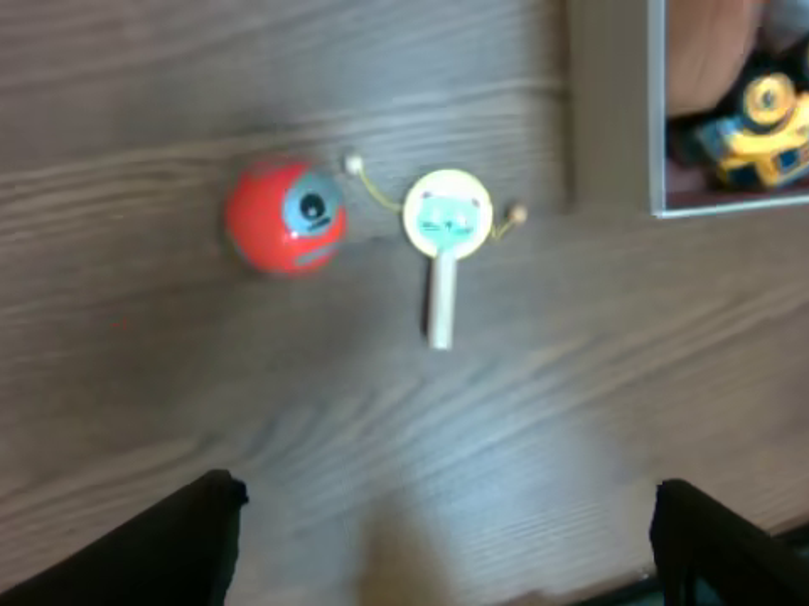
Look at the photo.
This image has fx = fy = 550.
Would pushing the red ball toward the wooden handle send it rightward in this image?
Yes.
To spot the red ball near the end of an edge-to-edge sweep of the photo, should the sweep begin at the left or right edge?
Right.
